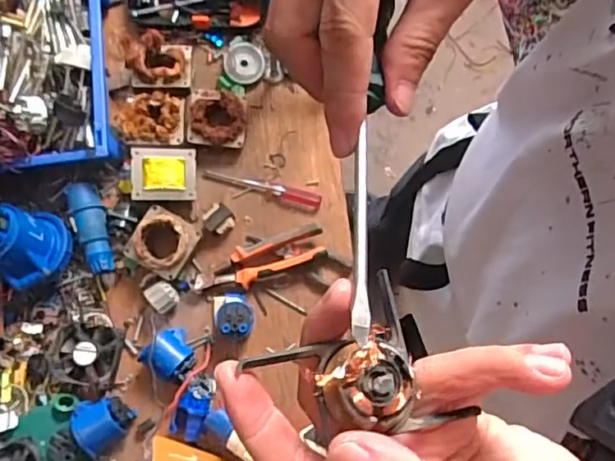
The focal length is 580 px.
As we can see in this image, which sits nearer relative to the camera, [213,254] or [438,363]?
[438,363]

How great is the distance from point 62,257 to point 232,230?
9.36 inches

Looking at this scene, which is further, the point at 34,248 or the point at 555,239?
the point at 34,248

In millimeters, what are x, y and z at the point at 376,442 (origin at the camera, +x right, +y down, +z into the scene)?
(22, 68, 183)

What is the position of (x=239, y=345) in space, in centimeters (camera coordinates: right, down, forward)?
(-9.6, 16.2, 82.1)

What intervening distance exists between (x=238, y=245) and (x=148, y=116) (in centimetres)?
22.7

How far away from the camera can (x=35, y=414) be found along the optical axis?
2.576ft

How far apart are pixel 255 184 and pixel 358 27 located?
67.6 cm

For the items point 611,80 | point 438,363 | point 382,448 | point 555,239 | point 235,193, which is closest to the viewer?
point 382,448

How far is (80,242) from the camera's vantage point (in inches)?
32.33

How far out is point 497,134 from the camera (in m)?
0.490

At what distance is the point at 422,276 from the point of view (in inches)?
22.39

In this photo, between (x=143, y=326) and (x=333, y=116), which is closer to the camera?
(x=333, y=116)

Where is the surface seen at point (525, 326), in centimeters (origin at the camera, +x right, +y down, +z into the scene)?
(15.1, 6.6, 39.4)

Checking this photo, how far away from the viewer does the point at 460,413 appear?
207 millimetres

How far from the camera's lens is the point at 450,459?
8.37 inches

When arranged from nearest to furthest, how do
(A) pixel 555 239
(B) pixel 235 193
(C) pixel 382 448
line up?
(C) pixel 382 448 → (A) pixel 555 239 → (B) pixel 235 193

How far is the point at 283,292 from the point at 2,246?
0.366 meters

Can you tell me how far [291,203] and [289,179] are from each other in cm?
3.9

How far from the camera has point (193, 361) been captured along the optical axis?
79.4 cm

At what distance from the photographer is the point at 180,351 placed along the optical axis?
31.22 inches

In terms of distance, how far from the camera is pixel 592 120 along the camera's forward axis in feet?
1.052

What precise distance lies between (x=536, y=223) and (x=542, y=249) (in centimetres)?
1.9
